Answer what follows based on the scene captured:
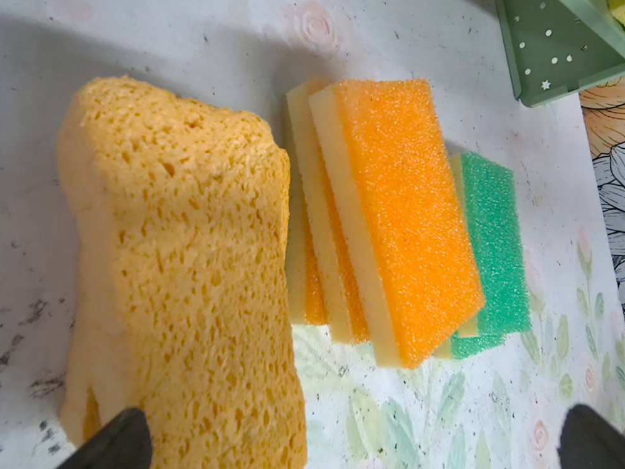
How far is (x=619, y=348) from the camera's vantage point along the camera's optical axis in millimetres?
568

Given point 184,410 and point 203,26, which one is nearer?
point 184,410

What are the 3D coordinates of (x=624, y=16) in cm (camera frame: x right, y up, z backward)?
(22.4, 14.7, -26.9)

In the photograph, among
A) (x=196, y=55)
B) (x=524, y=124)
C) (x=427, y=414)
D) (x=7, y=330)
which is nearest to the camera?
(x=7, y=330)

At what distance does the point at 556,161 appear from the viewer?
510mm

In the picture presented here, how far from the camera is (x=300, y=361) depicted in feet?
0.721

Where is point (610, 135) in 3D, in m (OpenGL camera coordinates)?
(0.507, 0.156, -0.654)

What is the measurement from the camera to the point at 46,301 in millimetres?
158

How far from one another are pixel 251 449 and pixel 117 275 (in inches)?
2.32

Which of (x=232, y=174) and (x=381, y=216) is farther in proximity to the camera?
(x=381, y=216)

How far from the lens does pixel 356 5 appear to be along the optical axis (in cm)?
28.4

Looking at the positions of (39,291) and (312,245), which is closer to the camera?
(39,291)

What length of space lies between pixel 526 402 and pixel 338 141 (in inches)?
12.36

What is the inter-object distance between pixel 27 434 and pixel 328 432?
0.129m

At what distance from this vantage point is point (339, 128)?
0.174m

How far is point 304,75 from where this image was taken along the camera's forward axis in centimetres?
24.5

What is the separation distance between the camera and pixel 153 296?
0.116 meters

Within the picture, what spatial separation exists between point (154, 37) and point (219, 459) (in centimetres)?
16.0

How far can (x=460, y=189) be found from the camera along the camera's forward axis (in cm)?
27.7

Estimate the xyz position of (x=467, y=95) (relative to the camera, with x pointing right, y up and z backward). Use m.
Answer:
(0.146, 0.123, -0.374)

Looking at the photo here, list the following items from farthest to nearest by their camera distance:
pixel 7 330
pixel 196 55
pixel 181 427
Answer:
pixel 196 55
pixel 7 330
pixel 181 427

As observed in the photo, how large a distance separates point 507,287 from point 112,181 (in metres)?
0.258

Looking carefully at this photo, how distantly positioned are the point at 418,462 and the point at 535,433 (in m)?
0.170
